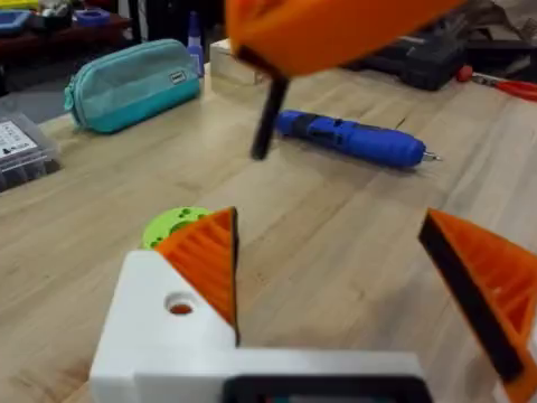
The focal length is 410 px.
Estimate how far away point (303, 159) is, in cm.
56.1
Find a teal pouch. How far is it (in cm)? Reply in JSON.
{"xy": [129, 83], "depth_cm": 61.9}
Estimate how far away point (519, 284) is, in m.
0.11
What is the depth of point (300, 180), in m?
0.52
